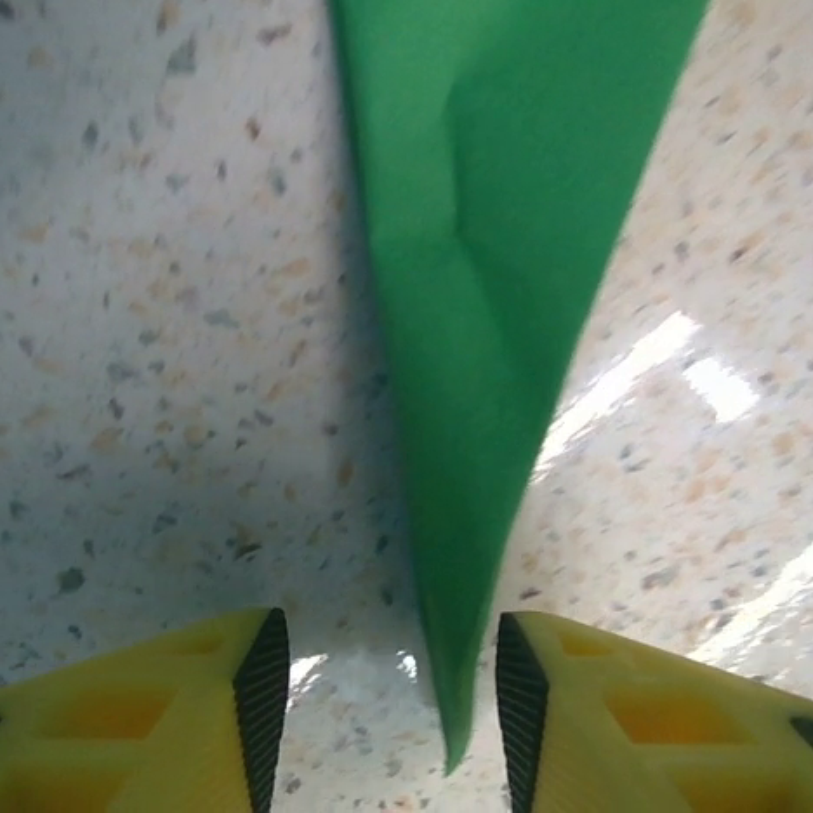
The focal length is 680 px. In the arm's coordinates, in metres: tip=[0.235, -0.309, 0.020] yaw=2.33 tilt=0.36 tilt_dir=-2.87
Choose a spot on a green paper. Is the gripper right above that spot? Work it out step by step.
Green paper: pixel (508, 99)
Going straight down, the gripper lands at: (381, 614)
Gap right in the image ≈ 0.017 m
Gap up in the image ≈ 0.073 m
Image right, in the arm's axes = (cos(yaw), sin(yaw)) = (cos(2.33), sin(2.33)) = (-0.688, 0.725)
Image up, in the arm's axes = (-sin(yaw), cos(yaw)) = (-0.725, -0.688)
Move = gap right × image right + gap up × image up = 0.017 × (-0.688, 0.725) + 0.073 × (-0.725, -0.688) = (-0.065, -0.038) m
Goal = tip + move = (0.235, -0.309) + (-0.065, -0.038) = (0.170, -0.347) m
Length of the move = √((-0.065)² + (-0.038)²) = 0.075 m
Lined up (within 0.02 m)? 0.075 ≥ 0.02, so no
